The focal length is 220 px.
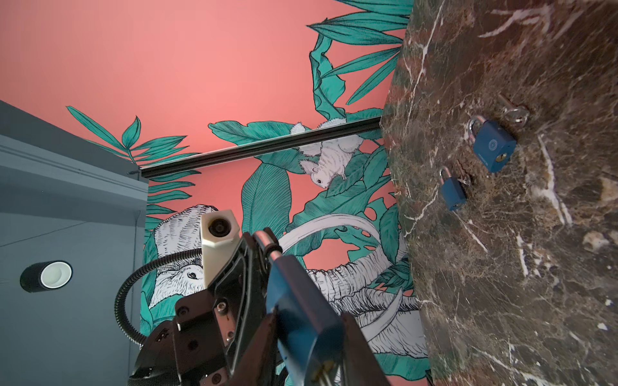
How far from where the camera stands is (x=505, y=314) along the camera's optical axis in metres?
0.254

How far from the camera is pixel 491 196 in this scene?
249 mm

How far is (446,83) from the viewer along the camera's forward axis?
0.304 metres

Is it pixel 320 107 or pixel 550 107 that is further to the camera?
pixel 320 107

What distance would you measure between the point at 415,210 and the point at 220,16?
1.771ft

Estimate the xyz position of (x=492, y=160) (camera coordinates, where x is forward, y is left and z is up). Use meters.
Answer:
(0.219, -0.188, 0.038)

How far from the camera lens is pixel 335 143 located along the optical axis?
78.7 cm

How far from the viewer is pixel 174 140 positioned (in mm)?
742

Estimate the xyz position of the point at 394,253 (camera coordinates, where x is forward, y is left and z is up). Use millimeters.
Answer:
(680, -276, -158)

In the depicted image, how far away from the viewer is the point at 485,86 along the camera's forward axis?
0.233m

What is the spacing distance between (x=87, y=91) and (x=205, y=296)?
2.105ft

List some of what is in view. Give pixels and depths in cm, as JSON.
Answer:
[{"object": "key", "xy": [329, 374], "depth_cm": 7.8}, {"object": "blue padlock", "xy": [301, 301], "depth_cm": 8.1}]

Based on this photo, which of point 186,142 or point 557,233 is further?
point 186,142

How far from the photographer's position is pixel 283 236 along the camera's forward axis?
747mm

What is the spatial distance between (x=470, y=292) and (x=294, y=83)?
547 millimetres

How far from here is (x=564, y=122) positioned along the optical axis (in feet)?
0.529

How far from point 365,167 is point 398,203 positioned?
0.580 feet

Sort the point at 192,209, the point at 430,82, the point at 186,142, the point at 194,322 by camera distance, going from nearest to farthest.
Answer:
the point at 194,322 < the point at 430,82 < the point at 186,142 < the point at 192,209
